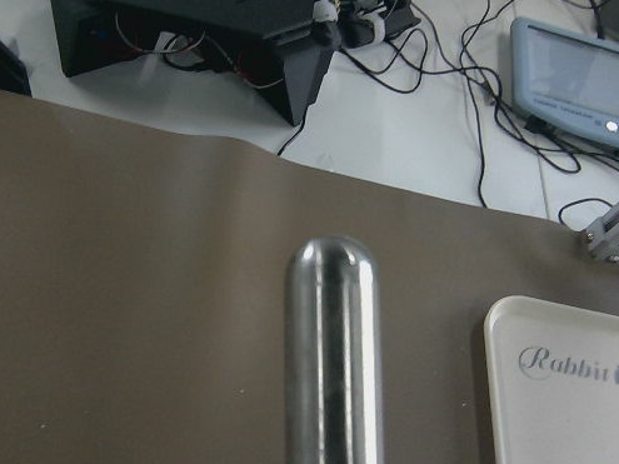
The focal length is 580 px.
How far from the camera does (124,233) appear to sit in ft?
1.395

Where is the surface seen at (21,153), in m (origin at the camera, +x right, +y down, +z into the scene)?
(-0.223, -0.061, 0.445)

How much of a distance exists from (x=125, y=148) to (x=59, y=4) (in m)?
0.197

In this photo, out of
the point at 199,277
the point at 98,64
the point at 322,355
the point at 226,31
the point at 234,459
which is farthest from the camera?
the point at 98,64

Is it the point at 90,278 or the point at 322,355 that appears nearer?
the point at 322,355

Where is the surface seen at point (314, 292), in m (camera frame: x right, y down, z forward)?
(0.001, 0.012, 0.119)

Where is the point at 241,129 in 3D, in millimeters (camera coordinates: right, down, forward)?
(-76, -116, 655)

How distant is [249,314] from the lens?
16.17 inches

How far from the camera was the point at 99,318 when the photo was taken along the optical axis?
38.5cm

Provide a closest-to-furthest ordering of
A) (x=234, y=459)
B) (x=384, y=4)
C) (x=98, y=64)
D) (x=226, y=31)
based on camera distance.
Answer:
1. (x=234, y=459)
2. (x=226, y=31)
3. (x=98, y=64)
4. (x=384, y=4)

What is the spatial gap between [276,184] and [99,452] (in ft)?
0.793

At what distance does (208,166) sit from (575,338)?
0.322 metres

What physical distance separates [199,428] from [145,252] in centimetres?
13.4

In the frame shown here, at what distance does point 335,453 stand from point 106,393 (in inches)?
11.33

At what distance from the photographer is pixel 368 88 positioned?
0.747 meters

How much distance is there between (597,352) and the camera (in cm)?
45.7

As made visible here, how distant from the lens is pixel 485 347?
0.429 meters

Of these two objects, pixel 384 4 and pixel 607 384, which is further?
pixel 384 4

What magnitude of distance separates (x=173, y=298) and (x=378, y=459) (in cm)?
31.0

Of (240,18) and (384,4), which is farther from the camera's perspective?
(384,4)

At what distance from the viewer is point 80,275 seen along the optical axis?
398 millimetres

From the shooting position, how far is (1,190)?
0.422 m

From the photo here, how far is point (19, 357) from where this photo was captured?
0.359m
